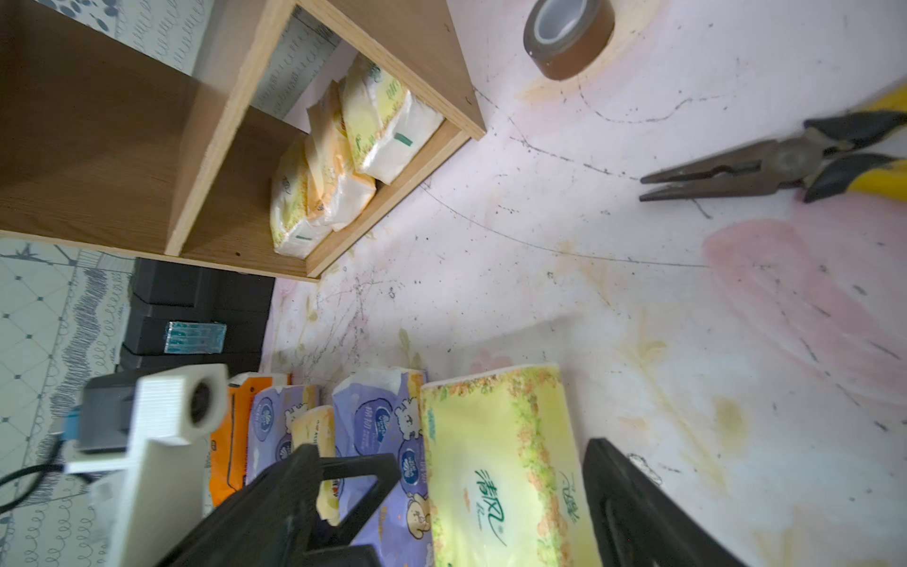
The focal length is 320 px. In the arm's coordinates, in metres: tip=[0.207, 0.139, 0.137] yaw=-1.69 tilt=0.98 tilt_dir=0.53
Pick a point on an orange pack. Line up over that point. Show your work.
Orange pack: pixel (231, 435)
Spot straight below the gripper: (598, 413)
Gap right in the picture ≈ -0.440 m
Gap up in the picture ≈ -0.059 m
Picture right, in the arm's axes = (cos(yaw), sin(yaw)) = (cos(-1.69), sin(-1.69)) = (-0.119, -0.993)
Picture up, in the arm's axes = (-sin(yaw), cos(yaw)) = (0.993, -0.119)
Move = gap right · picture right + gap up · picture up = -0.440 · (-0.119, -0.993) + (-0.059) · (0.993, -0.119) = (-0.006, 0.444) m
Target = tip + move = (0.207, 0.139) + (-0.006, 0.444) = (0.201, 0.583) m
Distance to move = √((-0.006)² + 0.444²) = 0.444 m
Already lined up (within 0.02 m)? 0.444 ≥ 0.02, so no
